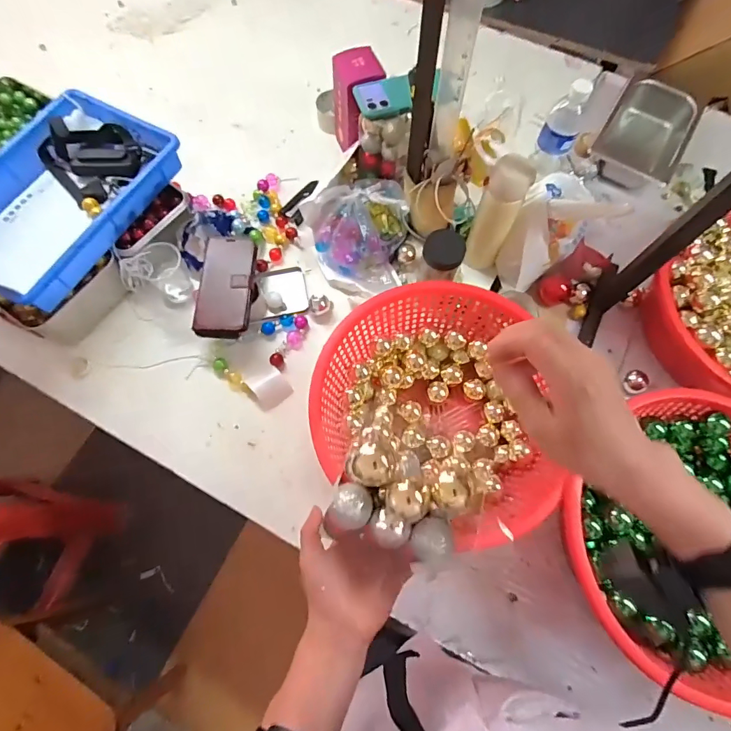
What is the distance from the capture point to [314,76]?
992mm

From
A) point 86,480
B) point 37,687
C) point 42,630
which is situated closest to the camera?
point 37,687

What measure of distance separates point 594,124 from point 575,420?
33.42 inches

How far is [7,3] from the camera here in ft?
3.39

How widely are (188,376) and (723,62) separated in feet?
4.32

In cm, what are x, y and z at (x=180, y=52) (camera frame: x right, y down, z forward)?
(-43.9, -74.1, 103.2)

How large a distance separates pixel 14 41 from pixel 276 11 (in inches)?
24.48

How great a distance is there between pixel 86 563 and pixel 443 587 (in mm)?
1166

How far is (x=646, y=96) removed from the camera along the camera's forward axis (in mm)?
928

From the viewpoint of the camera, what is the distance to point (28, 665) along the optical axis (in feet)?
2.91

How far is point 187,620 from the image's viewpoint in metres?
1.27

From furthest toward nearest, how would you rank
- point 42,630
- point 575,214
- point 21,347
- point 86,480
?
point 86,480, point 42,630, point 21,347, point 575,214

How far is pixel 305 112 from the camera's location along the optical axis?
3.115ft

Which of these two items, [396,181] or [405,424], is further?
[396,181]

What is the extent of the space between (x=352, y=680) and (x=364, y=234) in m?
0.63

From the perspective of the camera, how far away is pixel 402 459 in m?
0.66

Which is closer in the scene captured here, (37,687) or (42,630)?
(37,687)

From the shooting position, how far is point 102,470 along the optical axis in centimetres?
139.6

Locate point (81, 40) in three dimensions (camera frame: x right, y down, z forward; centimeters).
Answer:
(-67.6, -77.3, 103.8)

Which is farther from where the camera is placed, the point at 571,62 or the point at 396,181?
the point at 571,62

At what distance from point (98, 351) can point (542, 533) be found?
78.7 centimetres

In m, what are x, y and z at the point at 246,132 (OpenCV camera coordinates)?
(-0.257, -0.501, 0.939)

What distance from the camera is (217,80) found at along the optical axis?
3.319 ft
